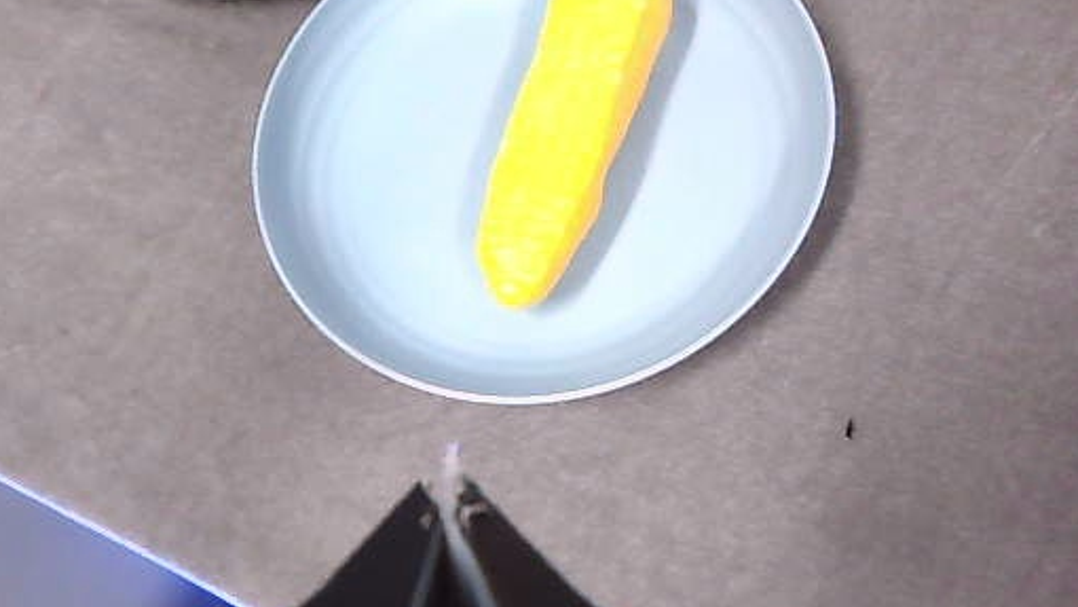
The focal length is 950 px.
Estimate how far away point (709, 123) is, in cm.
33.5
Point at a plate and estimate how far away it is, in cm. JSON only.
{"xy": [394, 87], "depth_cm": 37.1}
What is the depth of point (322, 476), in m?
0.32
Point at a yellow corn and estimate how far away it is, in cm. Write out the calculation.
Pixel: (609, 9)
Opposite edges: (514, 108), (621, 144)
Size in the image = sqrt((621 - 514)^2 + (144 - 108)^2) = 113 px
True size ≈ 3.7 cm
Depth = focal length * true size / size in the image = 950 * 3.7 / 113 = 31.1 cm
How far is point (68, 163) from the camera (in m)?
0.40
